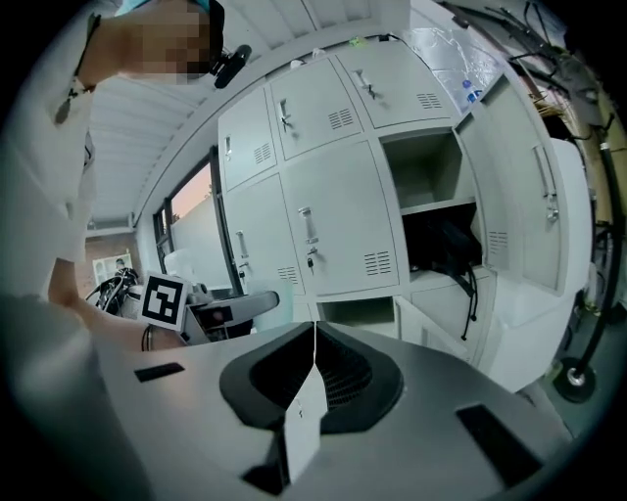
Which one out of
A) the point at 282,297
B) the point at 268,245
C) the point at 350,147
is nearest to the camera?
the point at 282,297

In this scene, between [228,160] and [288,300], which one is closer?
[288,300]

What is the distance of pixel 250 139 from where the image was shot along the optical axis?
1.552 feet

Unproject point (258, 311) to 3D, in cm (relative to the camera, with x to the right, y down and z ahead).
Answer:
(-7.4, 8.1, 18.1)

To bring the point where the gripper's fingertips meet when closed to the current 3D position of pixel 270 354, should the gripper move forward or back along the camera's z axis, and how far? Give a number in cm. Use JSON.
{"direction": "back", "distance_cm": 4.7}

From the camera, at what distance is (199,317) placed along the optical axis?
146 mm

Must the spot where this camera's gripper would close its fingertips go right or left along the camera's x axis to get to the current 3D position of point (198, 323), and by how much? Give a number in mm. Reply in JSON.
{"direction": "left", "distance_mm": 133}

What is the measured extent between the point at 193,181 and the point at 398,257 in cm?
270.0

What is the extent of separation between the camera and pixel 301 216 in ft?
1.455

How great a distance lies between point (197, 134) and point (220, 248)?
4.564ft

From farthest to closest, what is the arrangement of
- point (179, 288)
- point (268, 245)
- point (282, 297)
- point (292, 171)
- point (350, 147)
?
point (268, 245)
point (292, 171)
point (350, 147)
point (282, 297)
point (179, 288)

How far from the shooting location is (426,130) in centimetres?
29.2

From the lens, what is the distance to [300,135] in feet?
1.342

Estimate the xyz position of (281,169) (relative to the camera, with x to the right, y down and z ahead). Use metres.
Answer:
(-0.107, -0.267, 0.448)

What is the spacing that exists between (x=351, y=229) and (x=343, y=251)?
2.66 inches

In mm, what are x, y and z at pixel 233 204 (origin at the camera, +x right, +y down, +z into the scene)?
(-321, -186, 535)

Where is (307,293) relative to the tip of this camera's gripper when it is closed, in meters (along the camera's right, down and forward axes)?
(-0.017, 0.088, 0.372)

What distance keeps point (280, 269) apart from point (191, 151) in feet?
7.056

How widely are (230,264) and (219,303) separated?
1.578 metres

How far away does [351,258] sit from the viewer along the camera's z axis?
1.355ft

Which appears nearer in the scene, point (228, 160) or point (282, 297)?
point (282, 297)

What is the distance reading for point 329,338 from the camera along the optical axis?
3.27 inches

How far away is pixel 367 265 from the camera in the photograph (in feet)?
1.313

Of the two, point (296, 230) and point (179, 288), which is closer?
point (179, 288)

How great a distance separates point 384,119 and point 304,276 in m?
0.539

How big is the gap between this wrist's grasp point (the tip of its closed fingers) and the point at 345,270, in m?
0.331

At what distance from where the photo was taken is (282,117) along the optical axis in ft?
1.359
